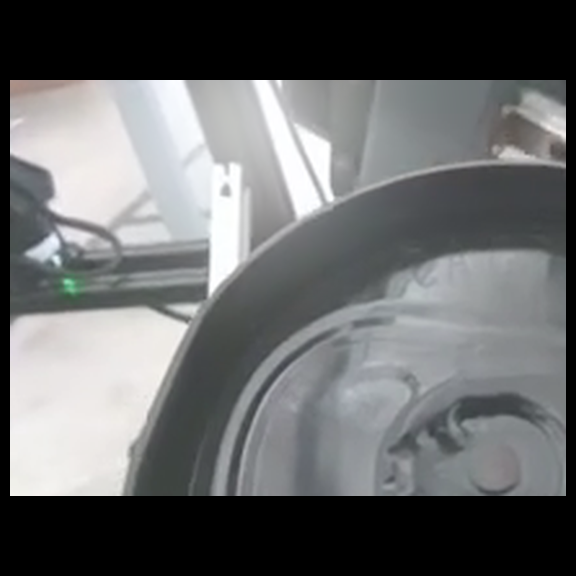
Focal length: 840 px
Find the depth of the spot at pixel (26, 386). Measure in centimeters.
248.8
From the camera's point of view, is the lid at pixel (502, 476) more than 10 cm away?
No
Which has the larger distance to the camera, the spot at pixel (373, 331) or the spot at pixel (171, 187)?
spot at pixel (171, 187)
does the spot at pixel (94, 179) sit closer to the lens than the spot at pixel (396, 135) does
No
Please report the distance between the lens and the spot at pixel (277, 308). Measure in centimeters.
6.9
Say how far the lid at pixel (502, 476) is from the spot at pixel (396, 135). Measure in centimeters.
8.5
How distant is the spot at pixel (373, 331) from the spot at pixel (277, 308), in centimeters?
0.8
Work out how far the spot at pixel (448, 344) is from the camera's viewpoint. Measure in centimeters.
6.4
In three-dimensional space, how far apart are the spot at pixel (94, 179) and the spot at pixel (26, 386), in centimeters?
122.3
